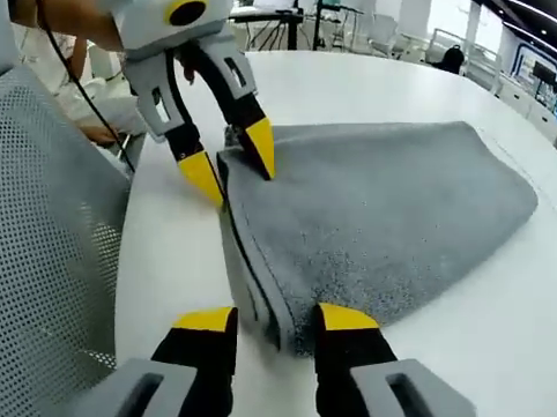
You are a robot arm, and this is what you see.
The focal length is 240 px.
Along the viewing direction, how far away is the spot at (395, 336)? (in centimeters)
~12.0 centimeters

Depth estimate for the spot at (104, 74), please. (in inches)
~98.0 inches

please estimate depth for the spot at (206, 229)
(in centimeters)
~16.9 centimeters

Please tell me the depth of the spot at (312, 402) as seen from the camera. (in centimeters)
~9.6 centimeters

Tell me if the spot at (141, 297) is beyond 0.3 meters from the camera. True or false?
false

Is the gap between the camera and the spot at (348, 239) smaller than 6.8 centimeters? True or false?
false

